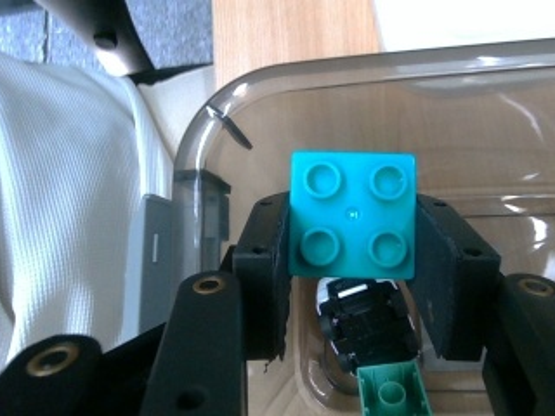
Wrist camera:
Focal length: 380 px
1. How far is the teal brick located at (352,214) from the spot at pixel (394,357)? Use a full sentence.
A straight line from the teal brick located at (352,214) to the spot at pixel (394,357) would be 12.8 centimetres long.
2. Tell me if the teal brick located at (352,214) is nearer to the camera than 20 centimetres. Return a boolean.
True
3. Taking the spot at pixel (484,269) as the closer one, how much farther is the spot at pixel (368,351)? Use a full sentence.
In this image, the spot at pixel (368,351) is behind the spot at pixel (484,269) by roughly 12.0 centimetres.
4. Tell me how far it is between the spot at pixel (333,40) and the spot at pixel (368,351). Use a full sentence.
A straight line from the spot at pixel (333,40) to the spot at pixel (368,351) would be 20.3 centimetres long.
